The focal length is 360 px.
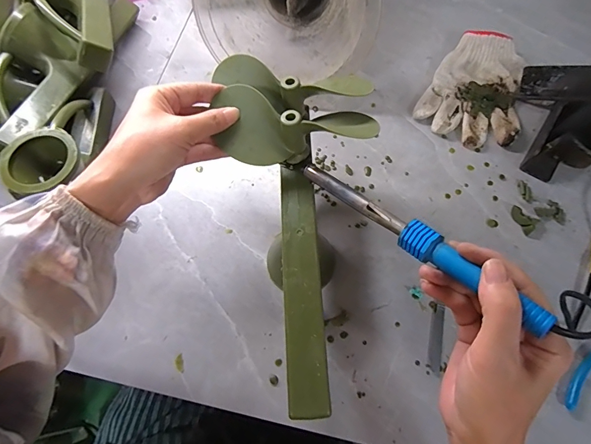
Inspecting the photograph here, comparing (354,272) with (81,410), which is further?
(81,410)

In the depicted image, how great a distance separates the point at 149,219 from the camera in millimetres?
456

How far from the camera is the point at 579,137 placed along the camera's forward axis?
45.5 cm

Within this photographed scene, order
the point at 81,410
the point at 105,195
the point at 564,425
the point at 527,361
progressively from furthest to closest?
the point at 81,410 → the point at 564,425 → the point at 105,195 → the point at 527,361

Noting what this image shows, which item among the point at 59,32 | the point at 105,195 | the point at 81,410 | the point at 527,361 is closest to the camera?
the point at 527,361

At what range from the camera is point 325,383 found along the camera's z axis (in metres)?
0.292

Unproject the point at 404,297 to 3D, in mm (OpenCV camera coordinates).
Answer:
(123, 85, 408)

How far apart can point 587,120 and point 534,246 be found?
0.522 ft

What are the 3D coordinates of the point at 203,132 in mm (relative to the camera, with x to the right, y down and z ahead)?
(-80, -78, 317)

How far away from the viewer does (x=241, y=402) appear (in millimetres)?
371

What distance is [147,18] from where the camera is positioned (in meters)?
0.605

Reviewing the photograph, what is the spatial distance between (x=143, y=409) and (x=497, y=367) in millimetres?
476

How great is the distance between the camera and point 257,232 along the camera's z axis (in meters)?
0.444

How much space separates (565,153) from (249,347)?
0.458 m

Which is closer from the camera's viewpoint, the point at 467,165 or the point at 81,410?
the point at 467,165

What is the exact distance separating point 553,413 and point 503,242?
7.09 inches

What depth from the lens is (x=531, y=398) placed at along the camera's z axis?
0.221 m

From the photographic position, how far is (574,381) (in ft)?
1.201

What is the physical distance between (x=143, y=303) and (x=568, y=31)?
0.738m

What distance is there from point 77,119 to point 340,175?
35.2cm

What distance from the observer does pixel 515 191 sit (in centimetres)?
45.7

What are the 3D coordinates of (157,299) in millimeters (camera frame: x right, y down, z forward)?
(-158, 89, 416)
